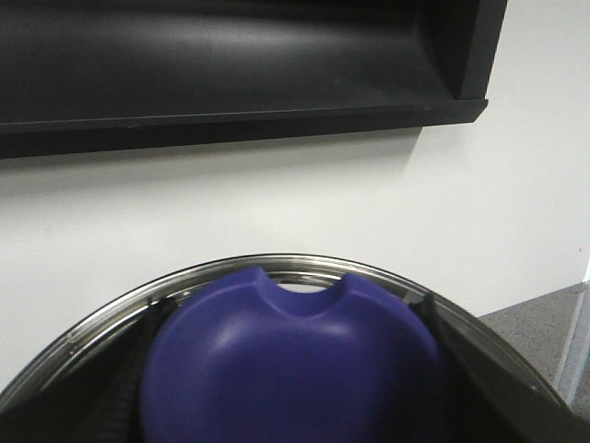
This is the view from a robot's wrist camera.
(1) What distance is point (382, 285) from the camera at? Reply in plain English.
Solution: Estimated at 173 mm.
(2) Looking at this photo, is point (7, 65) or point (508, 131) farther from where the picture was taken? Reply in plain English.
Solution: I think point (508, 131).
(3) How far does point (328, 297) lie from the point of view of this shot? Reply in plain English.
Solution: Its depth is about 94 mm.
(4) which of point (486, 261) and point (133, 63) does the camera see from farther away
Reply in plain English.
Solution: Point (486, 261) sits farther back.
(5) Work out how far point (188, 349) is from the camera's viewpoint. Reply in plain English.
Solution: It's 84 mm away.
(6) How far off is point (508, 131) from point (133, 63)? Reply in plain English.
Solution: Roughly 433 mm.
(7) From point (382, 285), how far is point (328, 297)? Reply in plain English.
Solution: Looks like 84 mm.
